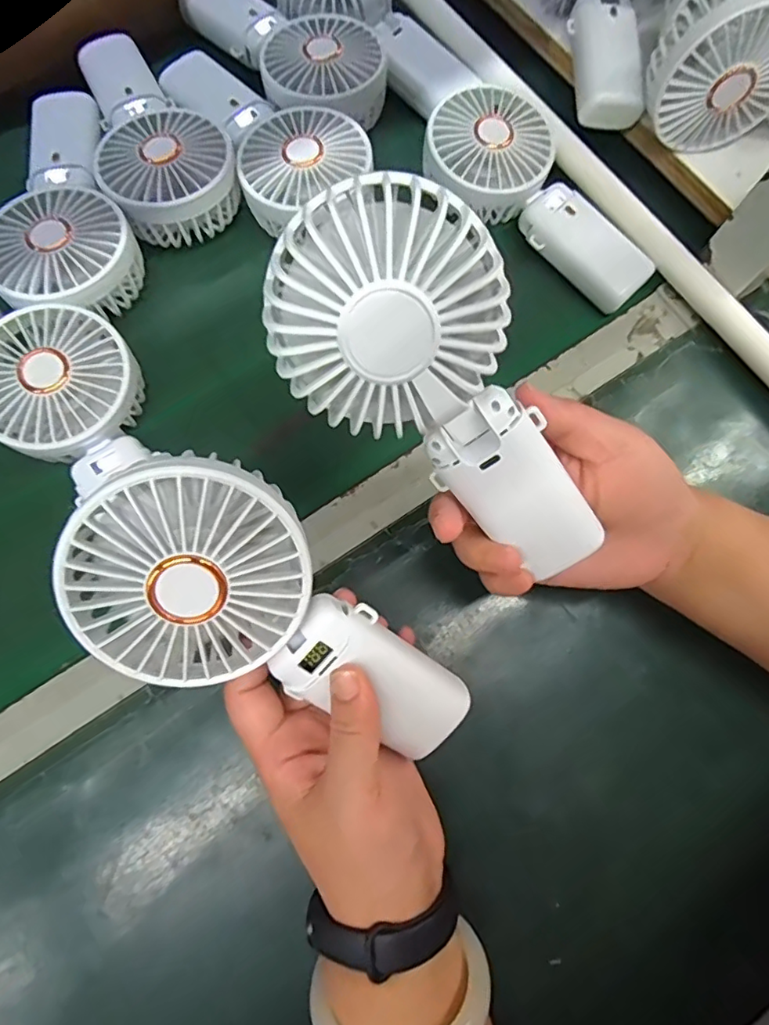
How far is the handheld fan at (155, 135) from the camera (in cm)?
38.4
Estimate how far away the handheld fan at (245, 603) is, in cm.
24.0
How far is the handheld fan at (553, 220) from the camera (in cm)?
38.4
